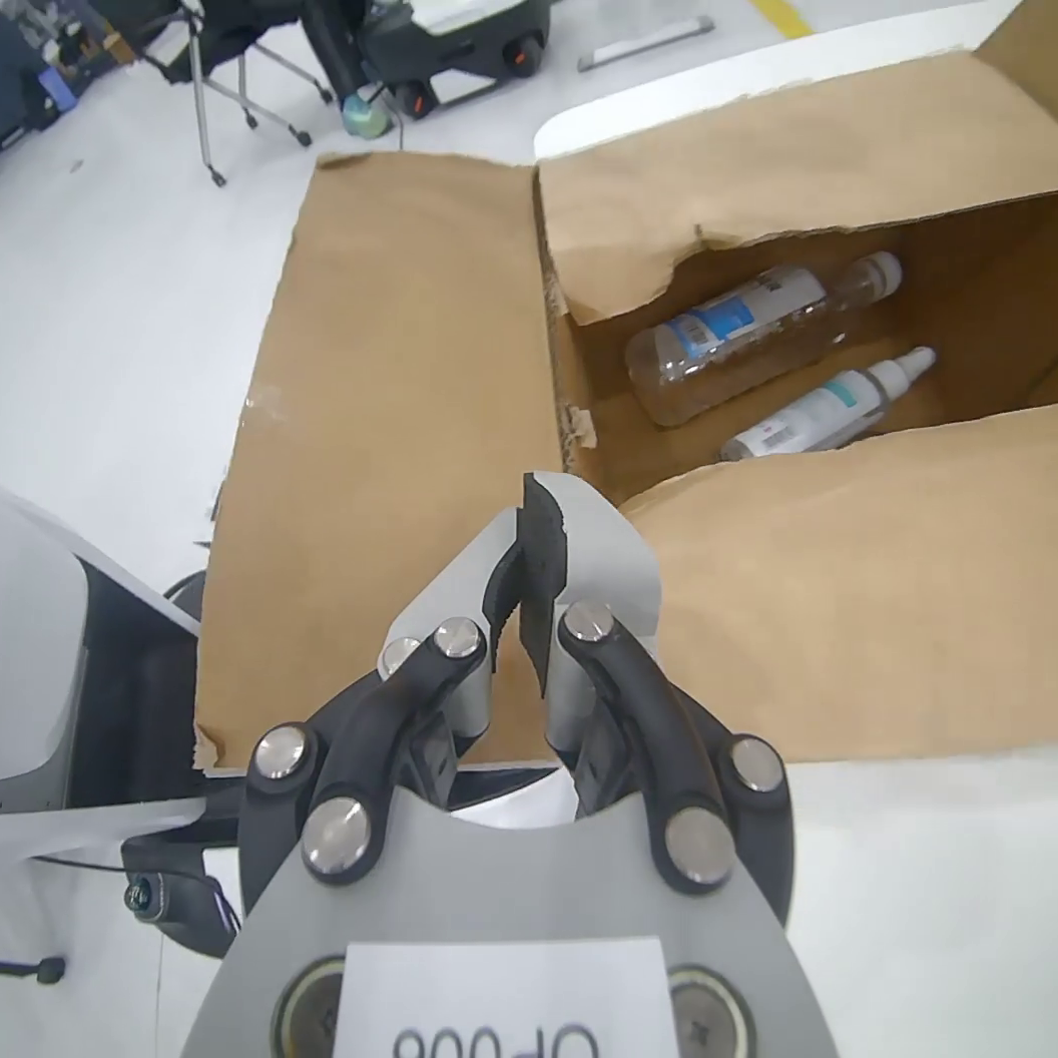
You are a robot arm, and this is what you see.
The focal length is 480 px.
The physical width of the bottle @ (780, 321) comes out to 6 centimeters.
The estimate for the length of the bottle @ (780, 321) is 19 centimeters.
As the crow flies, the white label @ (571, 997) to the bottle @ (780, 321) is 33 centimeters.
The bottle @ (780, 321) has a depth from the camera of 28 centimeters.
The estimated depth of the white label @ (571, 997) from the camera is 4 centimeters.
